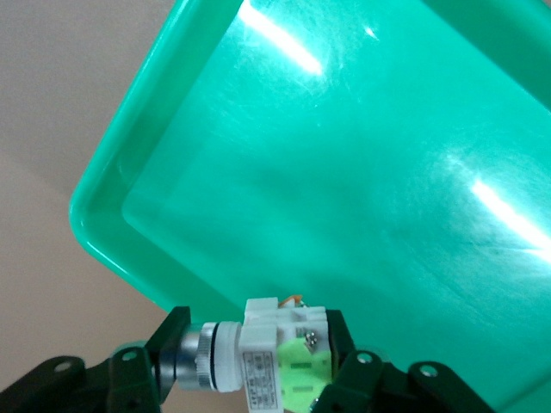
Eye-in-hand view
The distance from the camera to the green button seen at (279, 356) is 124 millimetres.
The distance from the camera to the spot at pixel (280, 29) is 183 millimetres.
The distance from the camera to the spot at pixel (515, 158) is 183 millimetres.
